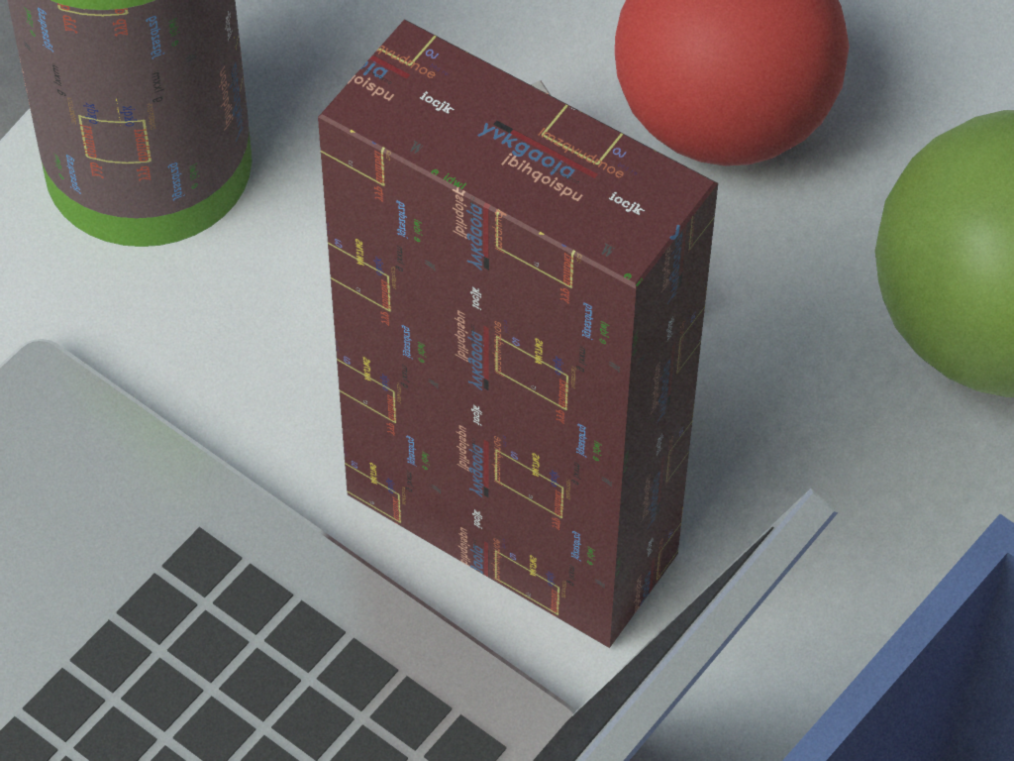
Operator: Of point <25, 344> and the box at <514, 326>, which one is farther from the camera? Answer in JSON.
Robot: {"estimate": "point <25, 344>"}
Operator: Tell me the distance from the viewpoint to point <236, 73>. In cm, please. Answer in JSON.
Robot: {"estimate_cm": 88}
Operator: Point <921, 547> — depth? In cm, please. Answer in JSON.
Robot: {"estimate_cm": 86}
